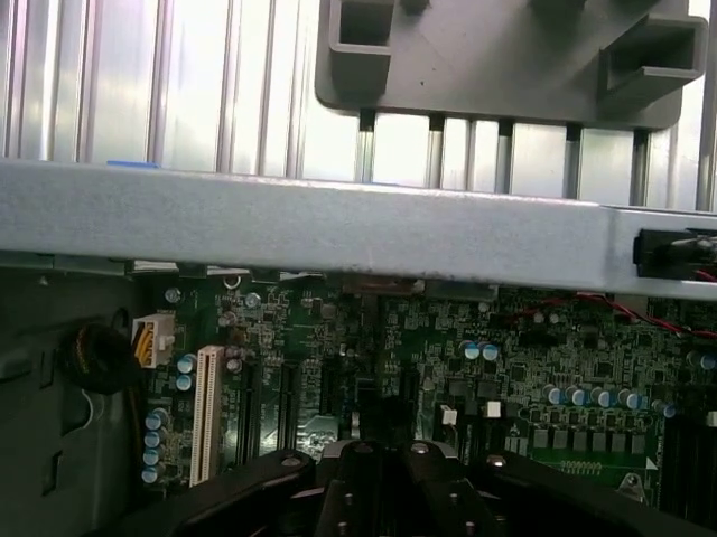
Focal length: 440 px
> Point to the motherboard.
column 448, row 382
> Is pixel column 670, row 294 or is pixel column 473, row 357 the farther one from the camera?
pixel column 473, row 357
